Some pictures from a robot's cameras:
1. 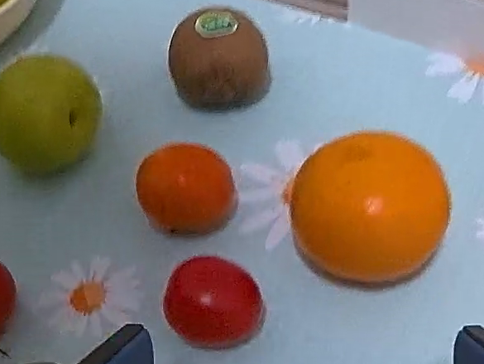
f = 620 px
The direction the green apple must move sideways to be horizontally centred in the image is right.
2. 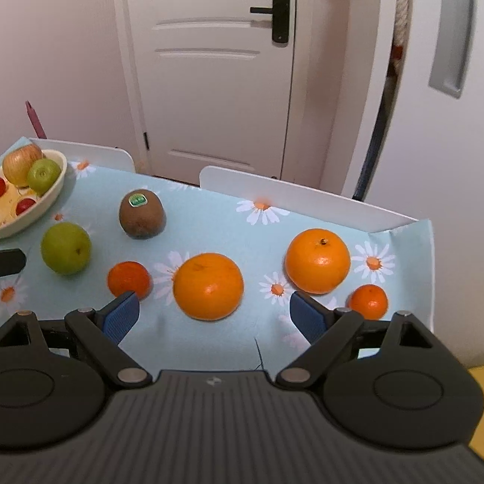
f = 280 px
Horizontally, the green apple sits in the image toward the left.
